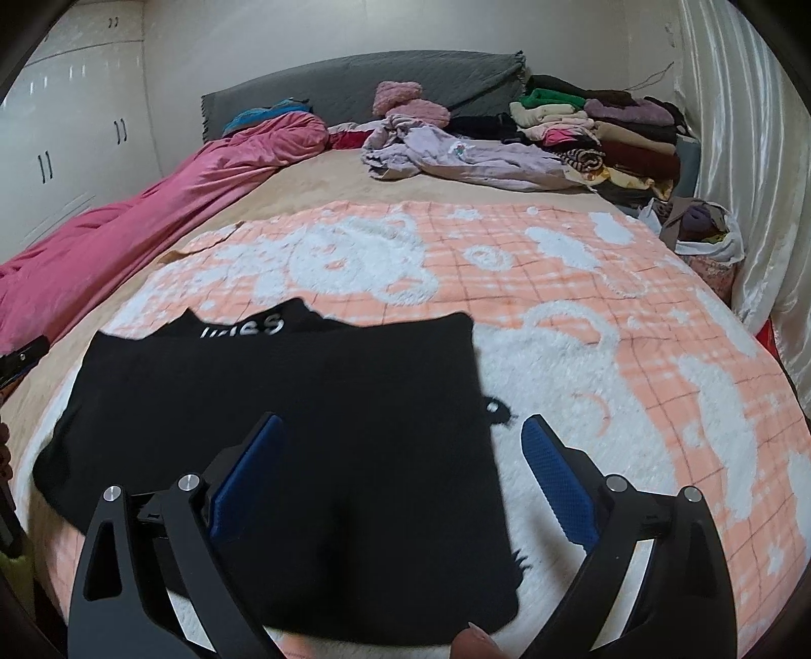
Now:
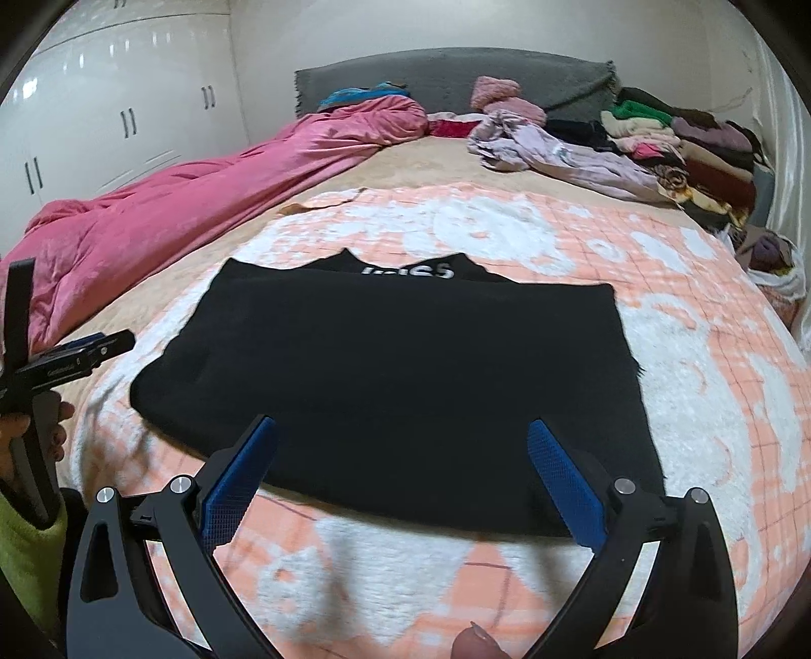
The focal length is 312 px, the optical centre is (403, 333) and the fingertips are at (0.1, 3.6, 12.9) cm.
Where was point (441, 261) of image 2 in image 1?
[271, 312]
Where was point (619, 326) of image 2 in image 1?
[477, 366]
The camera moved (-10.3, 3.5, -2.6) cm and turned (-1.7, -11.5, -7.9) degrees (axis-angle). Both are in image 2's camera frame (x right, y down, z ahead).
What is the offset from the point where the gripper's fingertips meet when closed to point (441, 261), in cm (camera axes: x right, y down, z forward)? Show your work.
Match in image 1: (271, 312)
Lens distortion: too large to triangulate
Estimated depth ~ 31.7 cm
Right of the camera ~ 4.0 cm
Down from the camera ~ -7.5 cm
From the fingertips = (right, down, depth) - fingertips = (4.0, -7.5, 31.7) - (0.1, 3.6, 12.9) = (3.9, -11.1, 18.8) cm
Between the fingers? no
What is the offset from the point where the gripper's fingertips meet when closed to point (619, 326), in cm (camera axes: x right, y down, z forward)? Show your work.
Match in image 1: (477, 366)
Lens distortion: too large to triangulate
Estimated depth ~ 23.1 cm
Right of the camera ~ 19.5 cm
Down from the camera ~ -0.6 cm
From the fingertips = (right, down, depth) - fingertips = (19.5, -0.6, 23.1) - (0.1, 3.6, 12.9) = (19.4, -4.2, 10.2) cm
Between the fingers? no
